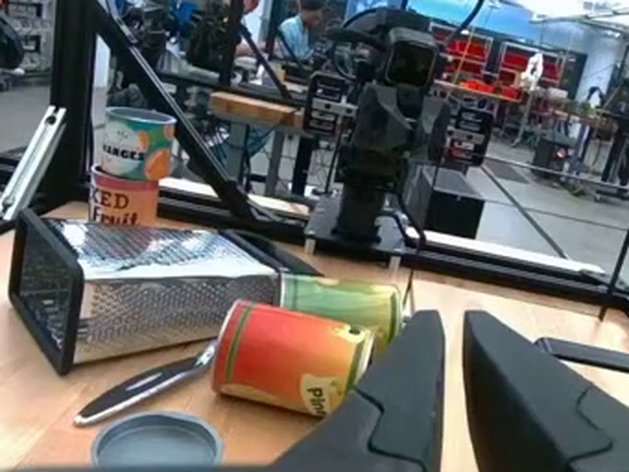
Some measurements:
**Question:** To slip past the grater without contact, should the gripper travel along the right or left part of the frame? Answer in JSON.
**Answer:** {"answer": "right"}

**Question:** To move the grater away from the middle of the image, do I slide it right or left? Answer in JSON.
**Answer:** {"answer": "left"}

